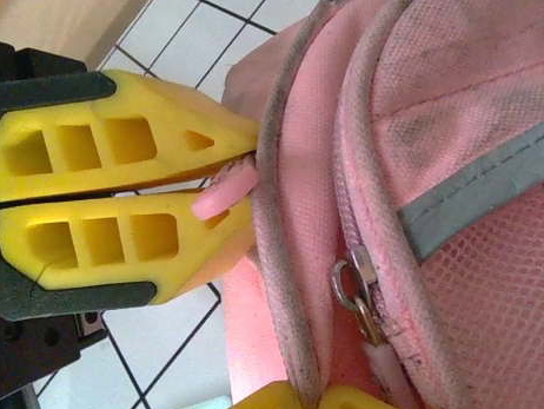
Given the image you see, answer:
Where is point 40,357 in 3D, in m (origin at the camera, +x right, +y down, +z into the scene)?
(-0.068, 0.045, 0.137)

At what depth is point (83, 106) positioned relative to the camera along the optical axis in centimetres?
10.7

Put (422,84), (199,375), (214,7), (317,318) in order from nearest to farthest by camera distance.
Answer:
1. (317,318)
2. (422,84)
3. (199,375)
4. (214,7)

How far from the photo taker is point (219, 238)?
10.8 cm

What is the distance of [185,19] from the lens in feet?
1.795

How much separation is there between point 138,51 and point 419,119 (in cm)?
53.0

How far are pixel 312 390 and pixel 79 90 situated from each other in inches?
3.20

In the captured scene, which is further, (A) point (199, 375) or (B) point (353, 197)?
(A) point (199, 375)

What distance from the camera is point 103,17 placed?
2.203 feet

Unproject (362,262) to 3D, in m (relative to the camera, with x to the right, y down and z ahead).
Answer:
(0.020, 0.013, 0.100)

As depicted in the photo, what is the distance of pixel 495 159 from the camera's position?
0.112 meters

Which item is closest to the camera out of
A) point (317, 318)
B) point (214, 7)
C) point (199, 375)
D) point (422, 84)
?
point (317, 318)

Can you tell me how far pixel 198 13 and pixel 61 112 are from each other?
472 millimetres

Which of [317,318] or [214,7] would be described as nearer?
[317,318]

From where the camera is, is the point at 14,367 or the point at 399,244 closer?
the point at 399,244

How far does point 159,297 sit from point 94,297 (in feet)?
0.049

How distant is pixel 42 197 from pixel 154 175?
1.11 inches

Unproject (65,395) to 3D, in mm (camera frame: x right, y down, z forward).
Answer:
(-182, 168, 407)

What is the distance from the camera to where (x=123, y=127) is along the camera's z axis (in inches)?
4.34

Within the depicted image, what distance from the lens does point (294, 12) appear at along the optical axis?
0.440 metres

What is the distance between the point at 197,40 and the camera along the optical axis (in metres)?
0.516

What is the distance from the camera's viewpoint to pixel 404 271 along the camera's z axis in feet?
0.302

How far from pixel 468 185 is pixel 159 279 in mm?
76
